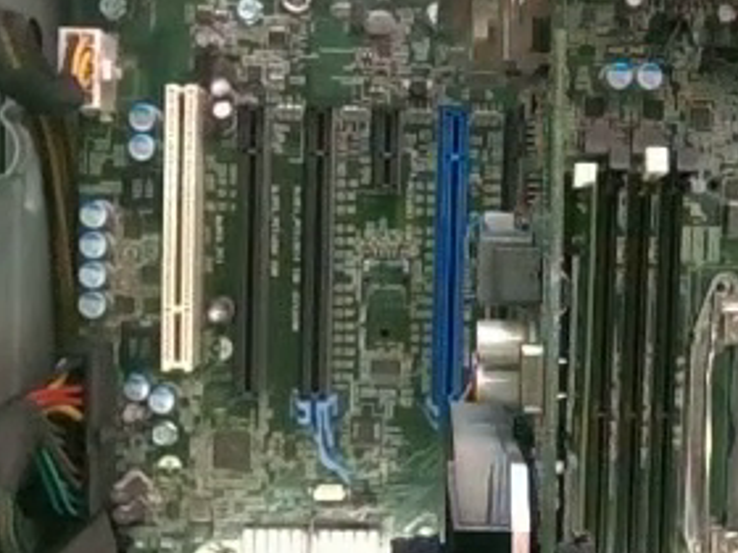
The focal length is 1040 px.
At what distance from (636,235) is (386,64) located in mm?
95

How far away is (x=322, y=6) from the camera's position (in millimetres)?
321

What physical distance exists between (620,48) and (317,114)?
97 mm

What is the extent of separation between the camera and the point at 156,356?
1.071ft

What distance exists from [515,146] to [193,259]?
0.104 m

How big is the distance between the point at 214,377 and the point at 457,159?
10.1 centimetres

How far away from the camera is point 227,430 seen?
329 millimetres

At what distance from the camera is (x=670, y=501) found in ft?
1.069

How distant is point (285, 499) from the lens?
1.084 ft

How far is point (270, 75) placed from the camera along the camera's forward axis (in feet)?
1.059

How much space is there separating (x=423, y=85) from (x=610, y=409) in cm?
11.7

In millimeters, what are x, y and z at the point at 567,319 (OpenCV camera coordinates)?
(63, 14, 324)

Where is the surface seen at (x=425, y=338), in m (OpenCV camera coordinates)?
(0.018, 0.019, 0.327)

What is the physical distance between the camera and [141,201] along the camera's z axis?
32.4cm

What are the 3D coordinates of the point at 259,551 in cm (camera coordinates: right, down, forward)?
(-3.4, 8.6, 32.9)

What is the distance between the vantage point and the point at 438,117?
321 millimetres

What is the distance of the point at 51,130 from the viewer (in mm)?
310
